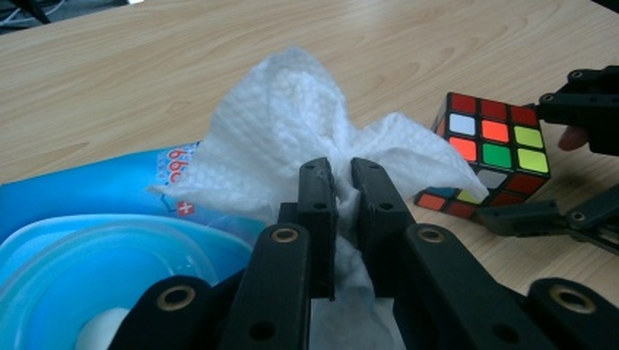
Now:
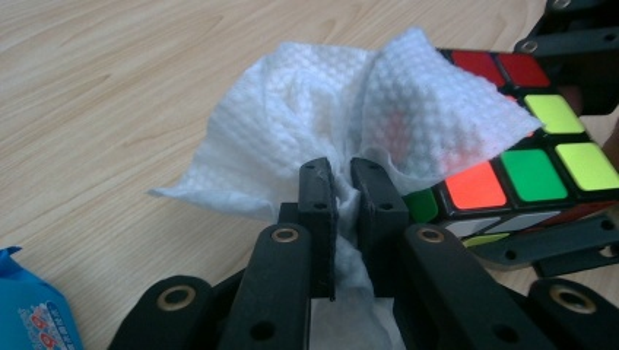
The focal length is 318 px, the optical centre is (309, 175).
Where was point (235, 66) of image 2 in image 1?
[371, 72]
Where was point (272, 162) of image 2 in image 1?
moved
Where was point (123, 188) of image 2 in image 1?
hidden
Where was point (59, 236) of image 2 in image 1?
hidden
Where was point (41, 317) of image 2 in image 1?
hidden
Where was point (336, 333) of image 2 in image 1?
moved
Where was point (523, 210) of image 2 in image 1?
moved
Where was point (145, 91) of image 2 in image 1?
hidden
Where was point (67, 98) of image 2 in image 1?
hidden
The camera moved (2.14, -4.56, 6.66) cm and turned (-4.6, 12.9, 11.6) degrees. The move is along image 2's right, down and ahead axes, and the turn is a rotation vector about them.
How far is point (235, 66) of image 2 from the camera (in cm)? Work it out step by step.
In image 1: (371, 72)
Lens distortion: small
Corrected for the turn = (371, 72) rotated by (4.6, -12.9, -11.6) degrees = (275, 41)
Shift in x = 275 - 235 = 40 px
Pixels from centre = 275 - 309 = -34 px
Depth = (focal length × move right - pixels from centre × move ahead) / shift = (318 × 2.14 - (-34) × 6.66) / 40 = (680.52 - (-226.44)) / 40 = 906.96 / 40 = 22.7 cm
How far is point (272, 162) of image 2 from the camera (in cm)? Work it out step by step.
In image 1: it moved, so can't triangulate
Depth ≈ 10.8 cm
